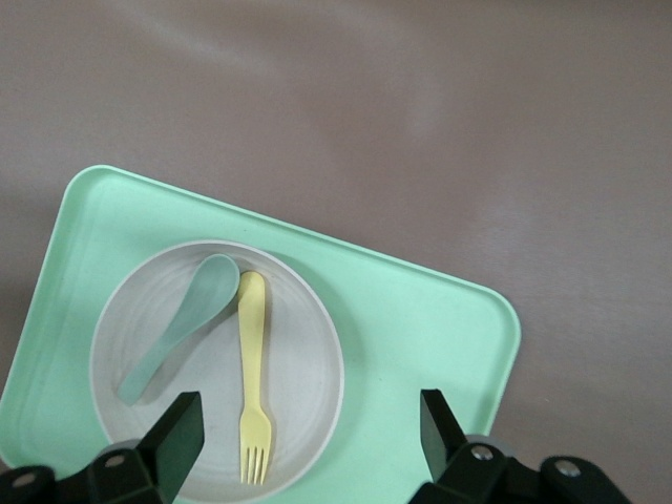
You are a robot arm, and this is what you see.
Query: Compute the depth of pixel (171, 24) in camera coordinates. Tell me briefly.
Result: Somewhere near 345mm.
Query: Would pixel (418, 110) be more than 430mm from the camera in this shot?
Result: No
Query: If I'm looking through this camera, how far away is pixel (274, 461)? Tell me briefly.
Result: About 318mm from the camera.
Query: Can you tell how far pixel (401, 204) is from the camera? Tell me briefly.
Result: About 319mm from the camera.
